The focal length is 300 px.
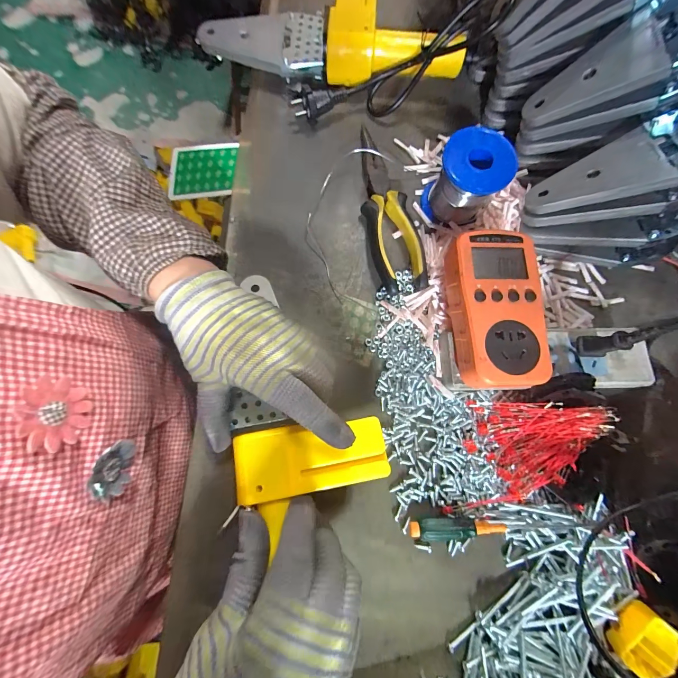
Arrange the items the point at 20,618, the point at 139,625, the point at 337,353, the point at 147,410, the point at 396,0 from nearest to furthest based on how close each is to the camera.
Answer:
1. the point at 20,618
2. the point at 147,410
3. the point at 337,353
4. the point at 139,625
5. the point at 396,0

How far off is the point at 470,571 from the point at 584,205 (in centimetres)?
32.5

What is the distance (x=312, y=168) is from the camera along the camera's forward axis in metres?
0.305

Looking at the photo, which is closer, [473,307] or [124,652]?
[473,307]

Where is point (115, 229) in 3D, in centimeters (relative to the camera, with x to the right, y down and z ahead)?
(-15.6, -7.7, 20.6)

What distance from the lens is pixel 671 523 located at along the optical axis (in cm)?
23.7

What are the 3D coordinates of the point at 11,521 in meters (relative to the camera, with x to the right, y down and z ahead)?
(-0.161, 0.090, 0.146)

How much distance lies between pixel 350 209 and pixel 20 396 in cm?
28.1

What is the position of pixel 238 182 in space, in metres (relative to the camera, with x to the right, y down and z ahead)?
(-0.103, -0.161, 0.305)

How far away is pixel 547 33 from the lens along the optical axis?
25.2cm

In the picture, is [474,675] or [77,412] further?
[474,675]

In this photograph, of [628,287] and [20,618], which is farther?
[628,287]

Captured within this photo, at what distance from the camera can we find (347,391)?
0.271 m

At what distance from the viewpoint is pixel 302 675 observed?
0.461ft

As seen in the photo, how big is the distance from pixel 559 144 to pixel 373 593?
1.416 feet

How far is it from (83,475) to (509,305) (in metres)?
0.305

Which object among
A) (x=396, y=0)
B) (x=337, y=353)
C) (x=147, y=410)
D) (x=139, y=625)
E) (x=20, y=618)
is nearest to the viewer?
(x=20, y=618)

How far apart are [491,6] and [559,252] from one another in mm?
219

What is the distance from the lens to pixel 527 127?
27.7cm

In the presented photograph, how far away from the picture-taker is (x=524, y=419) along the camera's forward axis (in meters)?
0.251

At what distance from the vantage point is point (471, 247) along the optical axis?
23.4 centimetres

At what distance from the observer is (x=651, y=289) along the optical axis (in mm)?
302

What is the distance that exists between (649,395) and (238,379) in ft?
1.163
